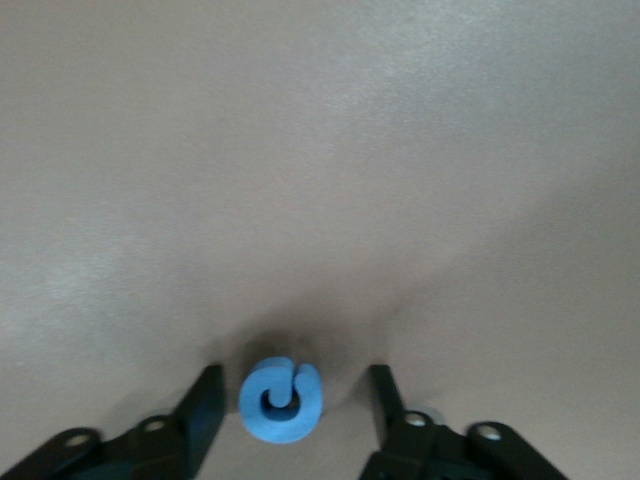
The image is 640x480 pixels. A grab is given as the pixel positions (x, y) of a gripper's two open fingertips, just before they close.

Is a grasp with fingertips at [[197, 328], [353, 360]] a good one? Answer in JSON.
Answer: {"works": false, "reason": "slips"}

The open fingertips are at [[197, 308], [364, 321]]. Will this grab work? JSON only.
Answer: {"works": false, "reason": "misses"}

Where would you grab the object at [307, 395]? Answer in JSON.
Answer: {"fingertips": [[214, 381], [347, 407]]}

